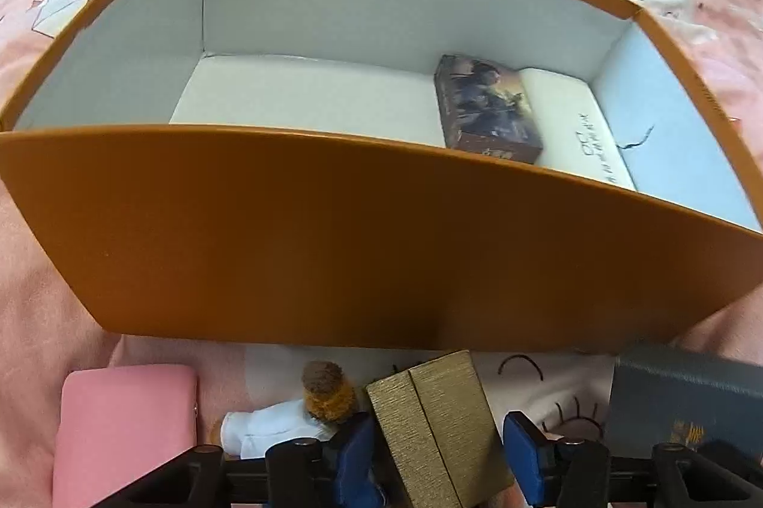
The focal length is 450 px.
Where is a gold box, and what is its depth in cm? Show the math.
Location: (445, 463)
Opposite edges: (383, 460), (492, 420)
Size in the image = √((492 − 383)² + (460 − 420)²) = 116 px
Physical size ≈ 4.6 cm
Depth = focal length × physical size ÷ size in the image = 450 × 4.6 ÷ 116 = 17.8 cm
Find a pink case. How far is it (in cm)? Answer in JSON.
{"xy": [125, 420], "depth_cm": 14.9}
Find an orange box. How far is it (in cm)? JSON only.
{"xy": [168, 185], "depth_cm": 9.5}
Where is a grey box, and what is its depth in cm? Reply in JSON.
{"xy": [669, 396], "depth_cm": 16.7}
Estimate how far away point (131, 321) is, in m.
0.158
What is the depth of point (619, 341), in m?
0.228
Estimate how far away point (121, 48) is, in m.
0.119
